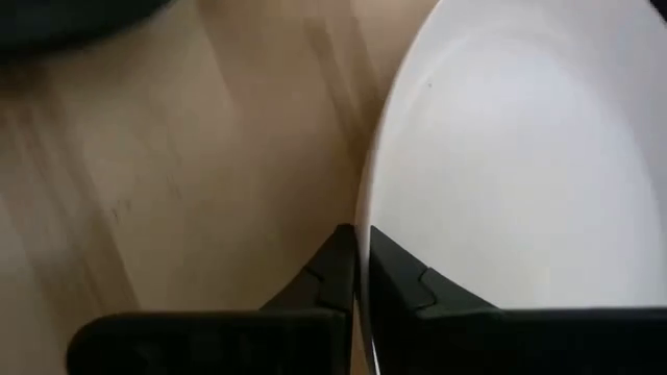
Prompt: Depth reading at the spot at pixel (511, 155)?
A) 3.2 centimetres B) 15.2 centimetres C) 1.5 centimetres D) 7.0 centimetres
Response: B

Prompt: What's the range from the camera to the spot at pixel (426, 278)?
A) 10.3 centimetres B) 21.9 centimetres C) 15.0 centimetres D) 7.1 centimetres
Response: D

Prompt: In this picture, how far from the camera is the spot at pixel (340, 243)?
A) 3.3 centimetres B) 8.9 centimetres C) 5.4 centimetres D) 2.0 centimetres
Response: B

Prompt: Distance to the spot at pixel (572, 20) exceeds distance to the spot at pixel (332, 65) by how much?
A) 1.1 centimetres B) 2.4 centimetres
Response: B

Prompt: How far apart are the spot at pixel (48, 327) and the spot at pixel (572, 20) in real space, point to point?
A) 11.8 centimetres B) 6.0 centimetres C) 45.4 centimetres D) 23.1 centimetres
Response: D

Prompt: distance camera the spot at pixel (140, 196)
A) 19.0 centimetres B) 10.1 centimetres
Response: B

